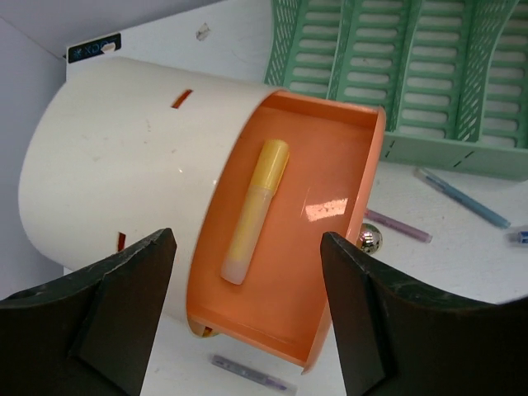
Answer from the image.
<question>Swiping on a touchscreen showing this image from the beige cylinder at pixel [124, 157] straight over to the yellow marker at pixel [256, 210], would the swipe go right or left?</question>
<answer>Right.</answer>
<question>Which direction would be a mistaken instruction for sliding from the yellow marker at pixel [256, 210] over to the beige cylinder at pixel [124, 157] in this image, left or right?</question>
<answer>Right.</answer>
